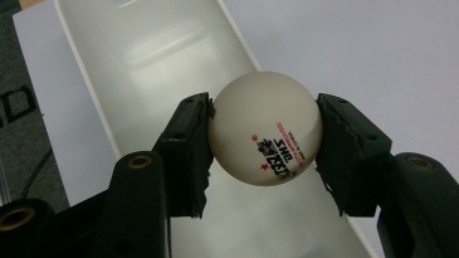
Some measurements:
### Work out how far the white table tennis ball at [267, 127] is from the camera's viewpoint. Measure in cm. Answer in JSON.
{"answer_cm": 8.5}

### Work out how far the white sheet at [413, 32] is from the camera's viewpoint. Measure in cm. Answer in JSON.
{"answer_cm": 25.4}

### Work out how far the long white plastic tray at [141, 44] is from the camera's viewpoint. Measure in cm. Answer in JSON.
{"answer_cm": 26.0}

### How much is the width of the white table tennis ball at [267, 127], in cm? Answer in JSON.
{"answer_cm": 3.8}

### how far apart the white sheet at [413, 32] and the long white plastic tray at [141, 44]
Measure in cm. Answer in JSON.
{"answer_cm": 25.7}

